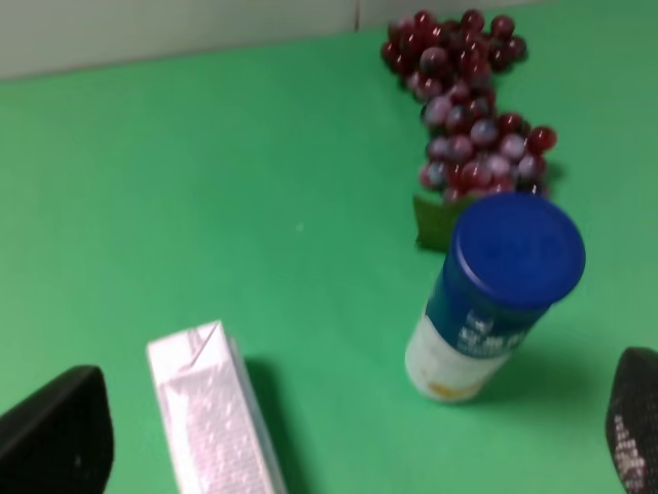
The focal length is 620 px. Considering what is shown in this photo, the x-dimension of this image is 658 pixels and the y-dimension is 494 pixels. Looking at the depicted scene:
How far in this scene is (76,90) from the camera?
492mm

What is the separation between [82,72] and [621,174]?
0.415 metres

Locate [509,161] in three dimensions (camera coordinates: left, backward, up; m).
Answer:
(-0.117, -0.403, 0.053)

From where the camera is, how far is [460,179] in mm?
403

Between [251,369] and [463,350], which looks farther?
[251,369]

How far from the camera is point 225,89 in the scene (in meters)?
0.490

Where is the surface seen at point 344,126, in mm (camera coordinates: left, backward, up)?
(-13, -472, 89)

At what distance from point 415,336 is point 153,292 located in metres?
0.183

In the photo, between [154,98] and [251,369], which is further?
[154,98]

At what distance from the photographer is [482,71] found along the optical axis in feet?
1.435

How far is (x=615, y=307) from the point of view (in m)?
0.404

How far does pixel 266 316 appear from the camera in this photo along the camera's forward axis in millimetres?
404

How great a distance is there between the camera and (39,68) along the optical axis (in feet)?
1.629

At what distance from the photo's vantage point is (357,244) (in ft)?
1.401

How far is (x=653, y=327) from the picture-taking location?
398 millimetres

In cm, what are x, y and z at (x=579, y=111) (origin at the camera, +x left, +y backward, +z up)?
(-18.9, -47.5, 9.9)

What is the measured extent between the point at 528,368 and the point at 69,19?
1.333ft

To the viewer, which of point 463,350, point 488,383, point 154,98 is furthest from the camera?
point 154,98

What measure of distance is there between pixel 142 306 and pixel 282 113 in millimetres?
178

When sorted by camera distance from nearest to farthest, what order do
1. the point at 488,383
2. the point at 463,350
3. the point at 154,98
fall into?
the point at 463,350
the point at 488,383
the point at 154,98

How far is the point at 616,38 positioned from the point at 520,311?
1.221 feet

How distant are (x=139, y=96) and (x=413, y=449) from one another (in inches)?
12.94

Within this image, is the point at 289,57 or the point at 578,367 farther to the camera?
the point at 289,57
